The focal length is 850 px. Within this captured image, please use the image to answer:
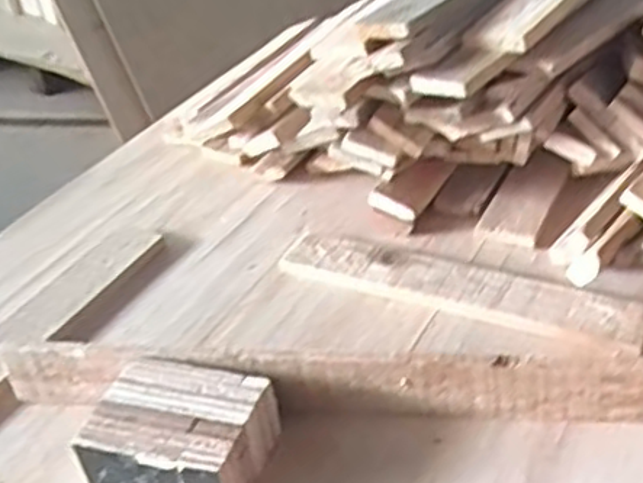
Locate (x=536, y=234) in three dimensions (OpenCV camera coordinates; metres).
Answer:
(0.217, -0.007, 0.841)

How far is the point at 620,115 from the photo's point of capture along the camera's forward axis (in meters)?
0.797

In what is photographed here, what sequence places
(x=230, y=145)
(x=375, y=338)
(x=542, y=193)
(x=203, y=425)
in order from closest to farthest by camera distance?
(x=203, y=425) < (x=375, y=338) < (x=542, y=193) < (x=230, y=145)

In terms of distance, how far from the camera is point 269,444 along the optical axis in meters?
0.667

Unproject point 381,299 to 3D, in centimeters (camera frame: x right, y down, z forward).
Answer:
(5.7, 5.5, 79.9)

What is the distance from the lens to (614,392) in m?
0.623

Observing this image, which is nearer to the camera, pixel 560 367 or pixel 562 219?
pixel 560 367

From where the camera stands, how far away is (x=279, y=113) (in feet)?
3.207

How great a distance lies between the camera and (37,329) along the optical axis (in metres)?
0.818

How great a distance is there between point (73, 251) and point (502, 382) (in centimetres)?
51.9

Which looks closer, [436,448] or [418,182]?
[436,448]

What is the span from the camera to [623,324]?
2.341 feet

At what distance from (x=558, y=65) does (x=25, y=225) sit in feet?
2.091

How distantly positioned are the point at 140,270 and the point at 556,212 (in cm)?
43.8

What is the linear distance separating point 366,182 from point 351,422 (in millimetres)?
362

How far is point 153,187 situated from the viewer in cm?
105.9

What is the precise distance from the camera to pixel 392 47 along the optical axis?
2.466 ft

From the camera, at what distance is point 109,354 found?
71.3cm

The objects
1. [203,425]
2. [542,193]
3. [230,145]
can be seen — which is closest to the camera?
[203,425]

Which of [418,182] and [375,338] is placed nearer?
[375,338]

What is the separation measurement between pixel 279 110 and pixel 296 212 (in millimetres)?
119

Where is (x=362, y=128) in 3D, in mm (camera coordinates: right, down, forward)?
(42, -118, 874)

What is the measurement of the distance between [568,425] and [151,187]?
2.005 feet
